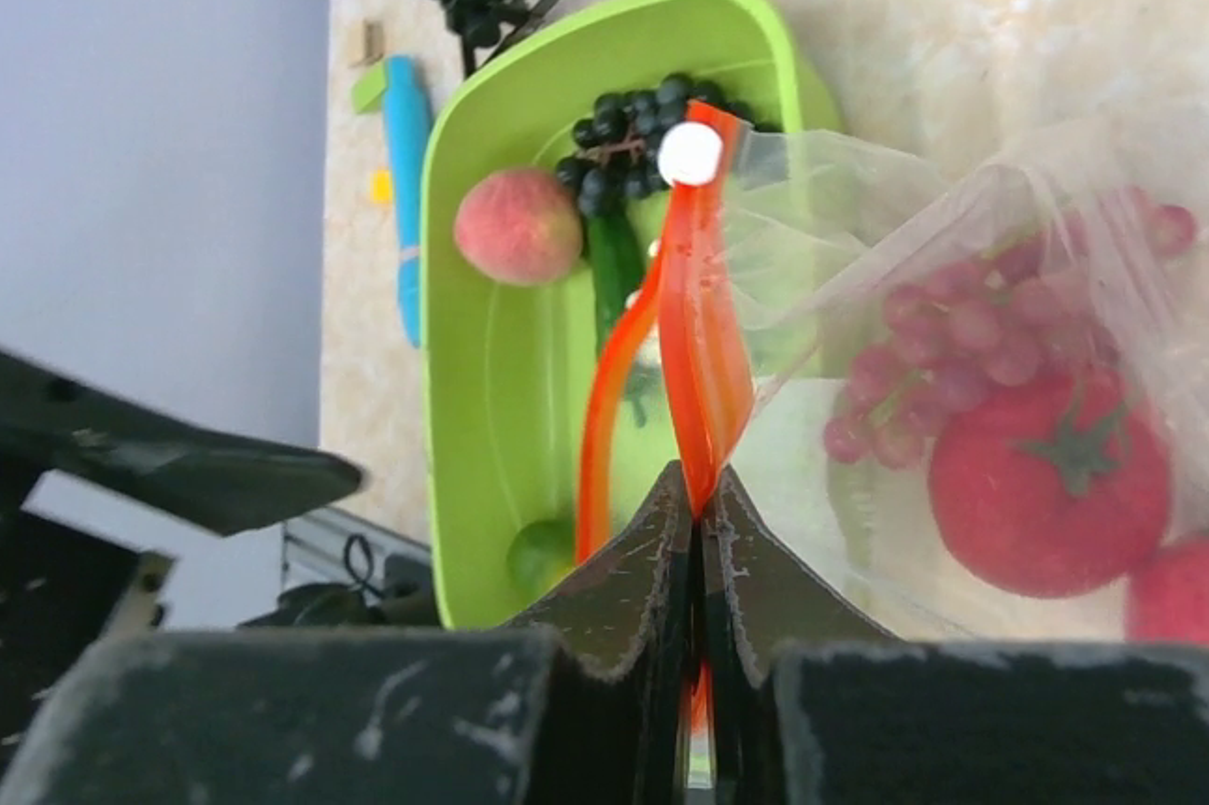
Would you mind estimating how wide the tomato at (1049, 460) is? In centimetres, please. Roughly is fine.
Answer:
8
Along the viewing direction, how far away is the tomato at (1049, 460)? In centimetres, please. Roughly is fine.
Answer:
28
